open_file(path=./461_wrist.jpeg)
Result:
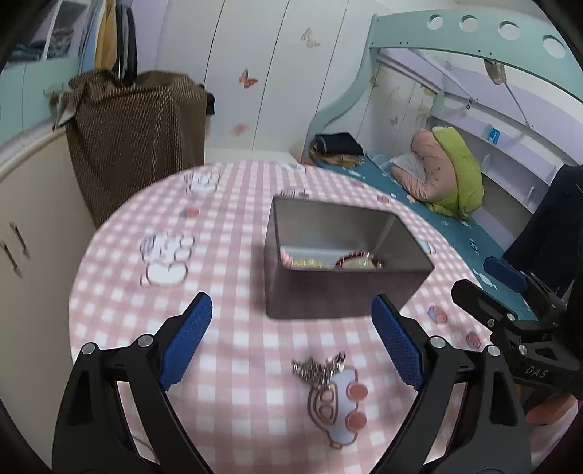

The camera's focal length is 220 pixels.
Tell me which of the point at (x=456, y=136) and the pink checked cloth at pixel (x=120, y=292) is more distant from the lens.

point at (x=456, y=136)

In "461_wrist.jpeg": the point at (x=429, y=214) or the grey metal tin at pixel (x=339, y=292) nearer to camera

grey metal tin at pixel (x=339, y=292)

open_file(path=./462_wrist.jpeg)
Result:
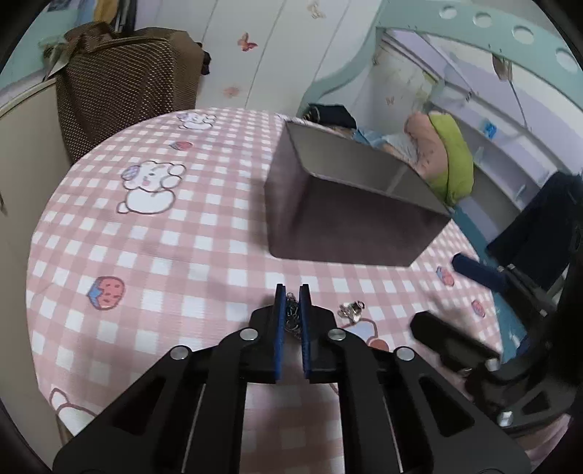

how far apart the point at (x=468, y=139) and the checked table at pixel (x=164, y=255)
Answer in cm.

196.8

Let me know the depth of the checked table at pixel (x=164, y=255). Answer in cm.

12.5

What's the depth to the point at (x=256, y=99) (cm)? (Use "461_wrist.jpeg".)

125.5

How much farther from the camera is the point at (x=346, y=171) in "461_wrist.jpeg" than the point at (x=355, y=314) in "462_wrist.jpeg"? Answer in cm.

119.8

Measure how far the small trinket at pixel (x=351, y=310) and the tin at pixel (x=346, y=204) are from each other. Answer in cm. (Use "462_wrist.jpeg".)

7.0

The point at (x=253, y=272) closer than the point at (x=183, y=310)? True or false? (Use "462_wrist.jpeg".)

False

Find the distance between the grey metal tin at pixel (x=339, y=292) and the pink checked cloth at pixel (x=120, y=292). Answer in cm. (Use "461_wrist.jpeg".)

19.7

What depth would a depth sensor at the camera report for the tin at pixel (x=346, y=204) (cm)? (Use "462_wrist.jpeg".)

12.7

